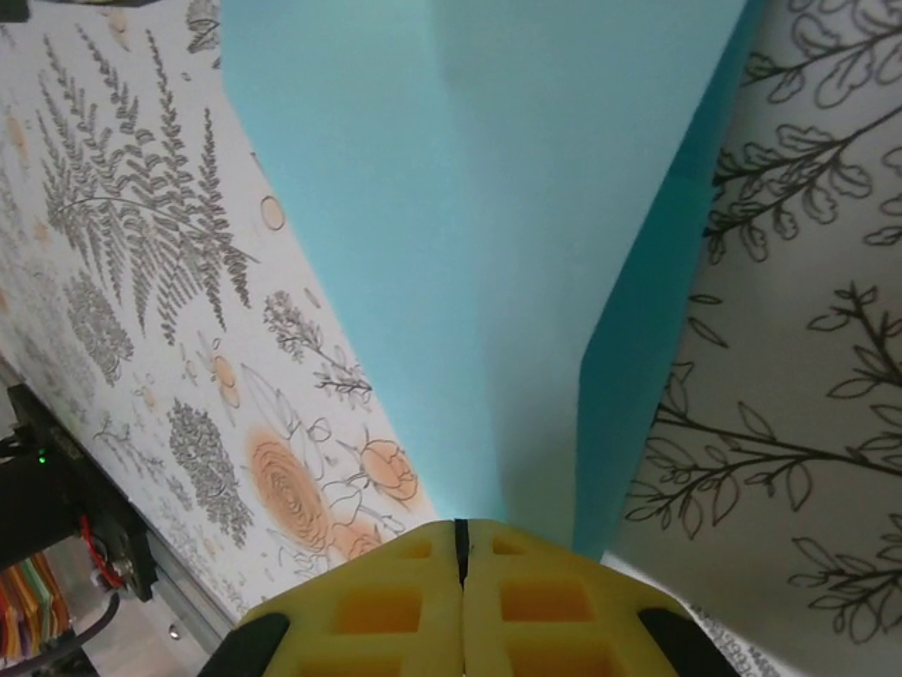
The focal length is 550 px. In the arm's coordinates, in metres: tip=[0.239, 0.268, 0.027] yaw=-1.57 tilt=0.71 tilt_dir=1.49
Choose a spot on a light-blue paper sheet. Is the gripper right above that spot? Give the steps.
Light-blue paper sheet: at (471, 158)
Spot straight below the gripper: (506, 509)
Error right in the picture ~ -0.008 m
Error up in the picture ~ 0.062 m
Picture right, in the arm's axes = (cos(yaw), sin(yaw)) = (cos(-1.57), sin(-1.57)) = (0.001, -1.000)
Picture up, in the arm's axes = (-sin(yaw), cos(yaw)) = (1.000, 0.001)
Move = error right * picture right + error up * picture up = -0.008 * (0.001, -1.000) + 0.062 * (1.000, 0.001) = (0.062, 0.008) m
Goal = tip + move = (0.239, 0.268) + (0.062, 0.008) = (0.301, 0.276) m
Length of the move = sqrt(0.062**2 + 0.008**2) = 0.063 m
Lined up (within 0.02 m)? 0.063 >= 0.02, so no
